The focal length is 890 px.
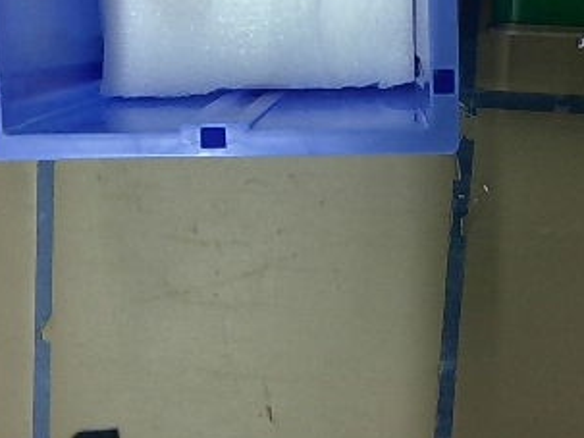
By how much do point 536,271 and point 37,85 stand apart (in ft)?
0.944

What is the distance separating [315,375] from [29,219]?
189 millimetres

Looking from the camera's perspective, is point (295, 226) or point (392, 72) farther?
point (295, 226)

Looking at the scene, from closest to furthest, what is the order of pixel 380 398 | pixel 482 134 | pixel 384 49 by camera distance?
1. pixel 384 49
2. pixel 482 134
3. pixel 380 398

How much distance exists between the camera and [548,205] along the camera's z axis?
49.6 centimetres

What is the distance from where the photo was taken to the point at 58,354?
0.543m

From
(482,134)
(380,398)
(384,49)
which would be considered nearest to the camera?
(384,49)

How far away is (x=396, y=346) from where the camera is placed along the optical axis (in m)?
0.524

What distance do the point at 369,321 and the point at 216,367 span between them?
94 millimetres

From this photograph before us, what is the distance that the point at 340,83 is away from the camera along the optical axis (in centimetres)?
46.2

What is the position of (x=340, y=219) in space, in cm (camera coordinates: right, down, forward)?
(2.7, 0.0, 50.9)

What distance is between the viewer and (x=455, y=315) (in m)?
0.516

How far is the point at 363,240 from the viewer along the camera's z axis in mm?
510

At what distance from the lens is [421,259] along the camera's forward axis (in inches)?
20.09

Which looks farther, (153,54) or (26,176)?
(26,176)

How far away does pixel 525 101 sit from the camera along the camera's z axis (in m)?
0.484

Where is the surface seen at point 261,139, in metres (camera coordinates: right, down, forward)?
(-0.013, -0.032, 0.364)

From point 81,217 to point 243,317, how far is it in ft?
0.361

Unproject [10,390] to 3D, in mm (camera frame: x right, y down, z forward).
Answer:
(-167, 101, 552)

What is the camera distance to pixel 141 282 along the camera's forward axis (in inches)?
20.80

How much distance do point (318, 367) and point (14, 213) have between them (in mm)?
198

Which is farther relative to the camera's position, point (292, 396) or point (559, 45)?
point (292, 396)
